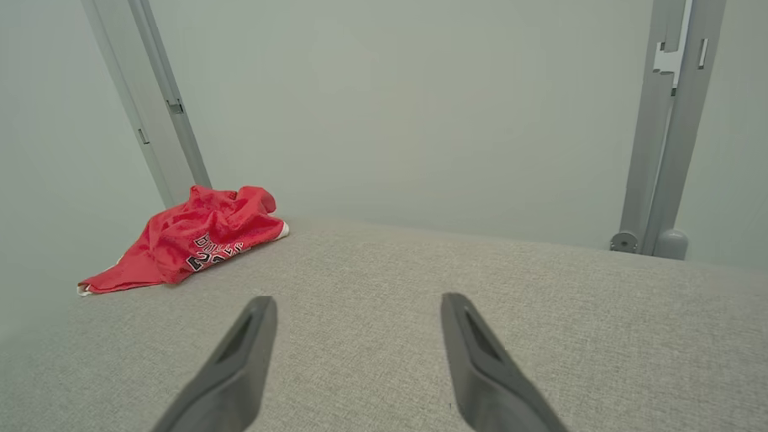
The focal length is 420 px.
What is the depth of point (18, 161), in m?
0.77
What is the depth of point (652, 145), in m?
0.56
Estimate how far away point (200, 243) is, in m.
0.47
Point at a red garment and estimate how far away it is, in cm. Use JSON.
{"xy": [211, 228], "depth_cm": 48.6}
